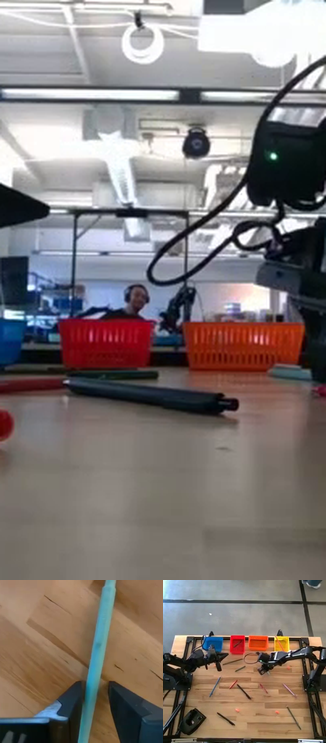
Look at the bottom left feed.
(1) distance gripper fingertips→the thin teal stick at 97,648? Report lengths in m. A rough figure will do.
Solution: 0.03 m
